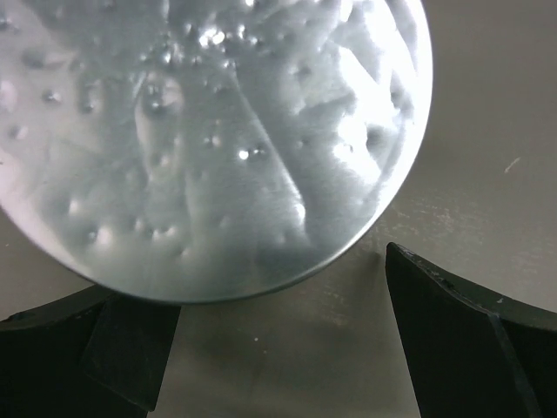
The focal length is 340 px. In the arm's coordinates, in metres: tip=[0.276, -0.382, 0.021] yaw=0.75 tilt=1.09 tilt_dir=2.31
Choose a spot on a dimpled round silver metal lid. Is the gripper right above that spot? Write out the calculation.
Dimpled round silver metal lid: pixel (200, 150)
Where the gripper would land: (285, 253)
Error right in the image ≈ -0.014 m
Error up in the image ≈ 0.007 m
Image right, in the arm's axes = (cos(yaw), sin(yaw)) = (cos(0.75), sin(0.75)) = (0.732, 0.682)
Image up, in the arm's axes = (-sin(yaw), cos(yaw)) = (-0.682, 0.732)
Move = error right × image right + error up × image up = -0.014 × (0.732, 0.682) + 0.007 × (-0.682, 0.732) = (-0.015, -0.004) m
Target = tip + move = (0.276, -0.382) + (-0.015, -0.004) = (0.261, -0.386) m
Distance to move = √((-0.015)² + (-0.004)²) = 0.016 m
Lined up (within 0.02 m)? 0.016 < 0.02, so yes
